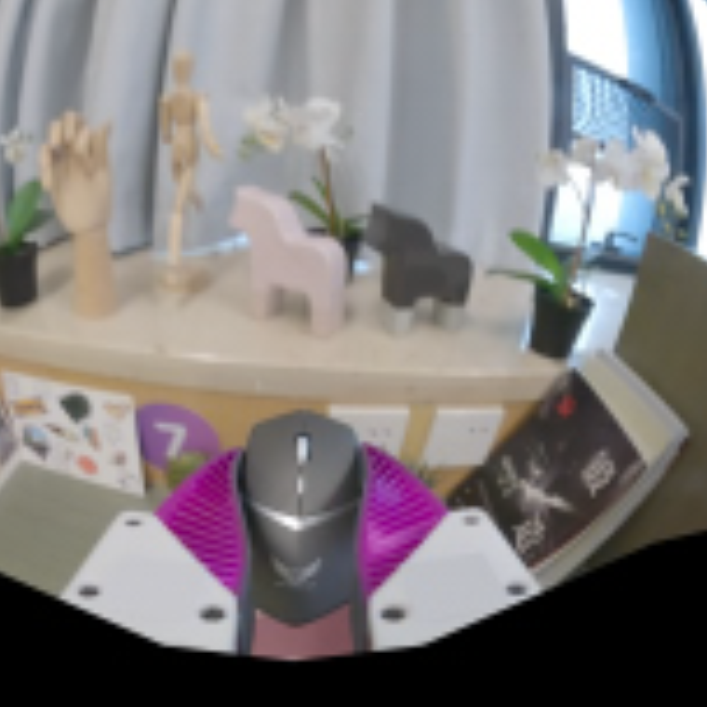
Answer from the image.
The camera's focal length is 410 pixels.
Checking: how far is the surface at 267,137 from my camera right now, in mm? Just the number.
421

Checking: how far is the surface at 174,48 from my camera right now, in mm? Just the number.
503

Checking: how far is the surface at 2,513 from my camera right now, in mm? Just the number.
349

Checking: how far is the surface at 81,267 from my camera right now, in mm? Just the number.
398

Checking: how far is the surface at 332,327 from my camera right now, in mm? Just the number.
469

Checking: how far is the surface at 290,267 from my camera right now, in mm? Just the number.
441

